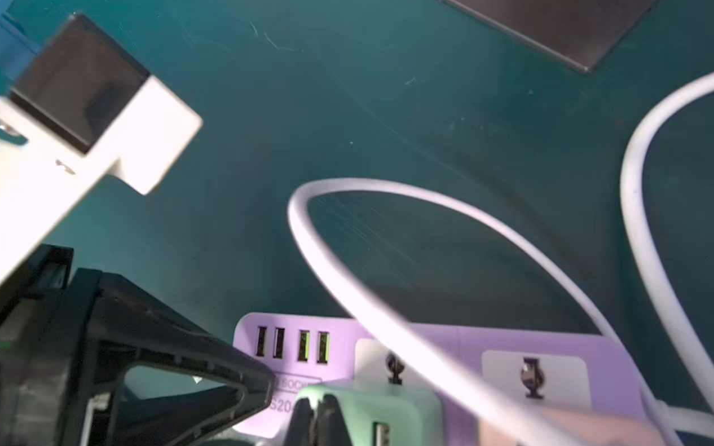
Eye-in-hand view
1. Tell me the distance from the viewpoint to the spot at pixel (27,82). In cm, please.
9.5 cm
2. Can you estimate how far the mint-green cube charger near (387,435) is from the spot at pixel (222,346) in cm?
7.5 cm
3. Depth reading at the mint-green cube charger near (387,435) in cm?
10.8 cm
4. Say the depth of the spot at pixel (153,167). In cm, please.
11.0 cm
5. The spot at pixel (534,398) is how far from the camera in cm?
14.6 cm
6. Where along the depth axis is the spot at pixel (113,401), counting from the camera in cm?
12.0 cm
7. Depth order question: does the spot at pixel (707,218) come after the spot at pixel (324,12) going away from the camera? (Y/N)
N
